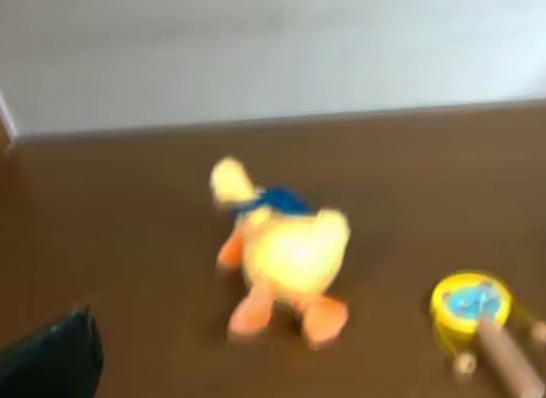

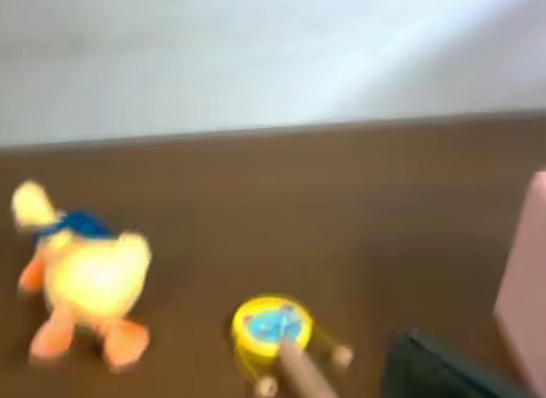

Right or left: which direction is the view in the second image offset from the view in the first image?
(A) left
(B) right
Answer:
B
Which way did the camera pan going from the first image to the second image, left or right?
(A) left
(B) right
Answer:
B
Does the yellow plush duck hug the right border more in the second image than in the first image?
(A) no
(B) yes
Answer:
A
